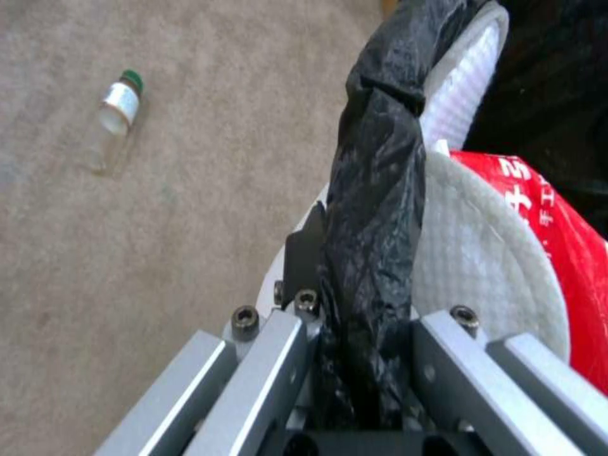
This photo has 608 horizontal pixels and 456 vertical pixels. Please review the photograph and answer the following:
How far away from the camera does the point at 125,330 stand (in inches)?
17.43

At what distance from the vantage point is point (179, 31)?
720mm

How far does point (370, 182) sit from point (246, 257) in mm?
463

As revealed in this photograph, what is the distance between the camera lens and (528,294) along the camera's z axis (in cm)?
10.7

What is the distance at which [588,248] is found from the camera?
119mm

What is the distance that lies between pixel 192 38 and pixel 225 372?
2.538 feet

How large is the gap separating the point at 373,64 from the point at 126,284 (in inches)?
18.65

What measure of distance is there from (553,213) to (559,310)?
0.037m

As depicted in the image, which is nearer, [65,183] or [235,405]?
[235,405]

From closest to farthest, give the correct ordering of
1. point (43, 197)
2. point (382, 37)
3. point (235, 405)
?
point (235, 405)
point (382, 37)
point (43, 197)

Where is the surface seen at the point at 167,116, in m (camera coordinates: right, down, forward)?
(-0.269, -0.166, 0.613)

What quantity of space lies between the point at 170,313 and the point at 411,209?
45.3 centimetres

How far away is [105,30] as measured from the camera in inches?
25.63

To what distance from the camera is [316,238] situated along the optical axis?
0.392ft

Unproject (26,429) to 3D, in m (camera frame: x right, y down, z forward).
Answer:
(-0.330, 0.179, 0.369)

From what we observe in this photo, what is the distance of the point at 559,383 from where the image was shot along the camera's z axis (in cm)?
7.0

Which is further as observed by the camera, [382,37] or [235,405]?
[382,37]

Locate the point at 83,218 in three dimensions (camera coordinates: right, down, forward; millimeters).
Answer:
(-347, -13, 486)

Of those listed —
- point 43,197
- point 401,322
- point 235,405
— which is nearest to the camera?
point 235,405

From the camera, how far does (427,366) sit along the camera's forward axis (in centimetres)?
8.6

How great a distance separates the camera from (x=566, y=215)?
0.123m

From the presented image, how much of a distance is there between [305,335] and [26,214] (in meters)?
0.557

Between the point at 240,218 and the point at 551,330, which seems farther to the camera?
the point at 240,218
